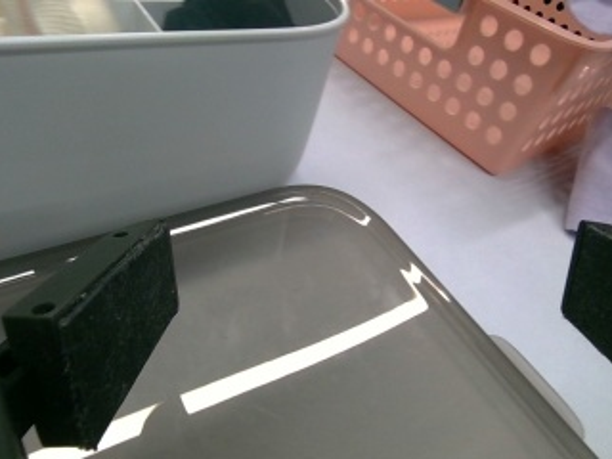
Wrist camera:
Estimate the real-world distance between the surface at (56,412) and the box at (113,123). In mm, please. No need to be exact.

83 mm

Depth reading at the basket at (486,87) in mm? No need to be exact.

220 mm

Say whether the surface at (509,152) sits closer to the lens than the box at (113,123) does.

No

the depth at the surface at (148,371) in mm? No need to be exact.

128 mm

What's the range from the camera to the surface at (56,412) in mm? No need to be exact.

62 mm

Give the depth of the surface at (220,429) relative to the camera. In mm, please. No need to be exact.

121 mm

